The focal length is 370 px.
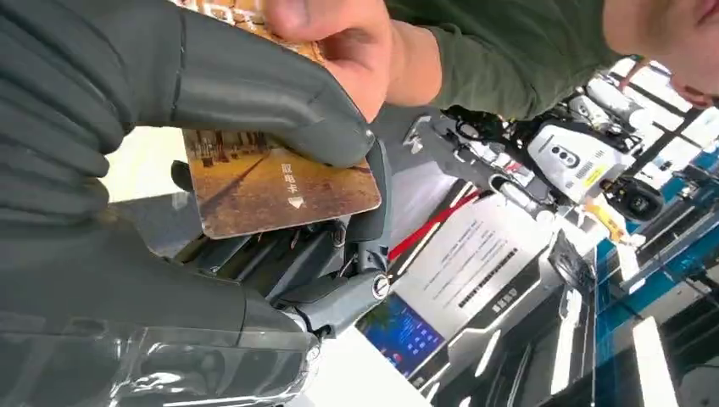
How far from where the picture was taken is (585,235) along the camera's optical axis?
5582 millimetres

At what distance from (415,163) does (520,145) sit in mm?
2576

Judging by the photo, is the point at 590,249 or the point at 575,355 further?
the point at 590,249

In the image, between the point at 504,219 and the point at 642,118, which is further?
the point at 504,219

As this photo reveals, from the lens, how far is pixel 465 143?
6.717 feet

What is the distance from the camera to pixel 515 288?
6.702 metres

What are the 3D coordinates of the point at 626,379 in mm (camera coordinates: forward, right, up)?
(2793, 2041, -1331)

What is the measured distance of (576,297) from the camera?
4.294m

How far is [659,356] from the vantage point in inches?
101.67

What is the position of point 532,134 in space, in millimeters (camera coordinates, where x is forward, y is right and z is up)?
(1767, 832, 349)

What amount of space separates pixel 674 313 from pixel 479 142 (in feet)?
8.111

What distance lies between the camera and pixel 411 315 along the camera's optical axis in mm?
7599

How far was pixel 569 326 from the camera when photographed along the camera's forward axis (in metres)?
4.132

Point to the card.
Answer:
(275, 183)

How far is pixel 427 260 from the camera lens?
24.705 ft

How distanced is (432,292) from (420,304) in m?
0.399

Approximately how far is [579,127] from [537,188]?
0.351 m

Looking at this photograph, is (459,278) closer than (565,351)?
No
